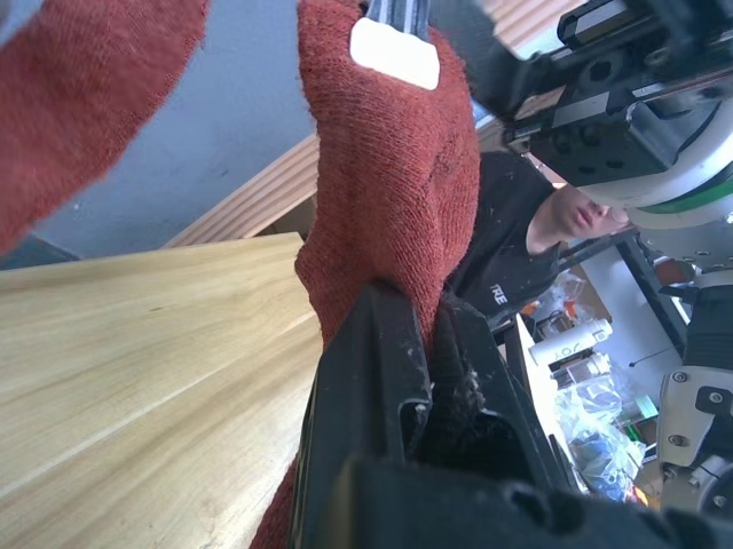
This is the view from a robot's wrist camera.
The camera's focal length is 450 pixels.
Is the gap between the camera and the spot at pixel column 435, row 399 smaller than 0.05 metres? (yes/no) -> No
What's the distance from my viewpoint to the spot at pixel column 415, row 197? -> Roughly 0.082 metres.
What's the depth of the spot at pixel column 408, row 193 in this frame? -> Its depth is about 0.082 metres.
distance from camera to the spot at pixel column 131, row 506? -> 0.240 metres or so.
